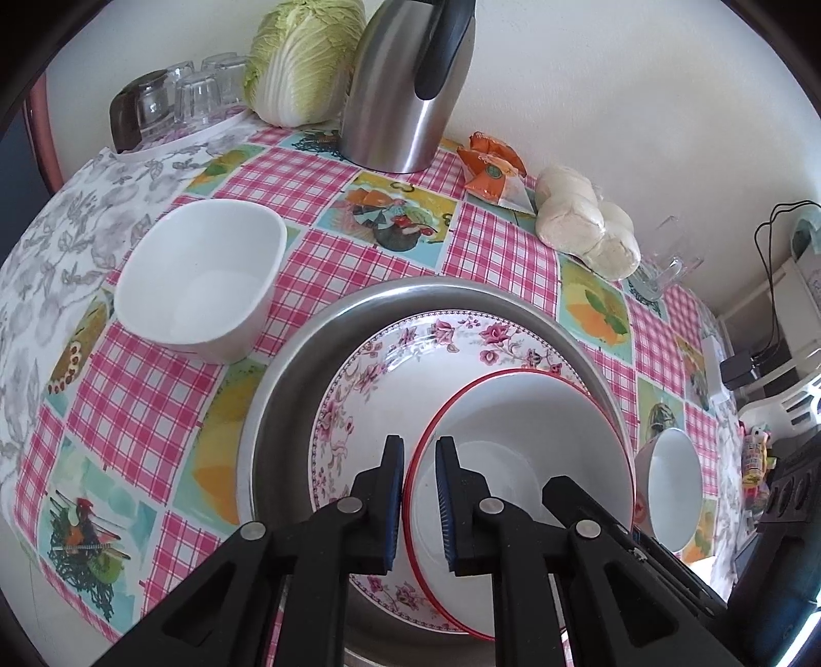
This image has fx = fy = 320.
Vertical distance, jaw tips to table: 7.0 cm
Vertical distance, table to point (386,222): 0.0 cm
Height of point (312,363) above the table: 5.3 cm
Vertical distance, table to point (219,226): 4.6 cm
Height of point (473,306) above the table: 5.3 cm
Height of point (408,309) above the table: 5.3 cm
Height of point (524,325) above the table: 5.3 cm
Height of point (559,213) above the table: 4.9 cm
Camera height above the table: 19.9 cm
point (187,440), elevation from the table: 0.0 cm
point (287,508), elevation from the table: 5.4 cm
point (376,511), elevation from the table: 11.2 cm
